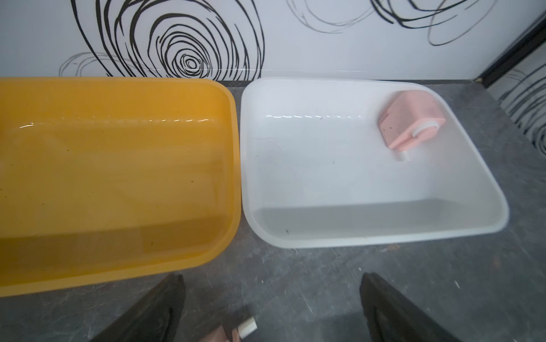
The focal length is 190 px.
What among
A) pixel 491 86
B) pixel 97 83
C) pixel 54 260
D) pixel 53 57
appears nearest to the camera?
pixel 54 260

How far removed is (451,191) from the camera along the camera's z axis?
31.3cm

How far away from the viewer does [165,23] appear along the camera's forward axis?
1.085 ft

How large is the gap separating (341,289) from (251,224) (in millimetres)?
156

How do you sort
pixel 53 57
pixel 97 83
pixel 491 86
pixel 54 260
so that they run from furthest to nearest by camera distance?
pixel 491 86
pixel 53 57
pixel 97 83
pixel 54 260

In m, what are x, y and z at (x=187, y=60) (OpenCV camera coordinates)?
(-0.170, -0.211, 0.386)

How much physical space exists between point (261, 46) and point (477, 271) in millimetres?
509

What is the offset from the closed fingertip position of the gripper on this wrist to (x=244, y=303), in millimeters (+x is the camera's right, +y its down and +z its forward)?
(-34, 101, 140)

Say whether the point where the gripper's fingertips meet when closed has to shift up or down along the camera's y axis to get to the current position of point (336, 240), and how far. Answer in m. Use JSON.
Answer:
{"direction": "down", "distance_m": 0.020}

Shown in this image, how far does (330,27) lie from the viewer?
1.227ft

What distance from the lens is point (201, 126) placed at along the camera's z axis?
331 millimetres

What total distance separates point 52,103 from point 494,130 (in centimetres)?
82.6

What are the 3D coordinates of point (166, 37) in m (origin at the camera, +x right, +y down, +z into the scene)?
(-0.192, -0.230, 0.349)

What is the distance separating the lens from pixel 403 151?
0.36 m

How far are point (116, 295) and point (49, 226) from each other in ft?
0.41

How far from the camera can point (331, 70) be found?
448 mm

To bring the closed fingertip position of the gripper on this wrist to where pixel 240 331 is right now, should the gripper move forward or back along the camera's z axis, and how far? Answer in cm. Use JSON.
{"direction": "forward", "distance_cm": 11.3}

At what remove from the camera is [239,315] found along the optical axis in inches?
9.04

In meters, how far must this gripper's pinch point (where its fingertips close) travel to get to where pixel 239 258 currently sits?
0.18

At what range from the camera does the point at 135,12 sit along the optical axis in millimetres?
313

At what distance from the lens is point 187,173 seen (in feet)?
0.97

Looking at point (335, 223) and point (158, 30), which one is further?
point (158, 30)

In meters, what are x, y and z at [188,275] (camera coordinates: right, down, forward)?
(-0.106, 0.122, 0.242)

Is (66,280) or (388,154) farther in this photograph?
(388,154)

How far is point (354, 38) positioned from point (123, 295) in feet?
1.83

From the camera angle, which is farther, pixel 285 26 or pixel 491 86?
pixel 491 86

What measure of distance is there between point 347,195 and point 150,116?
0.35 metres
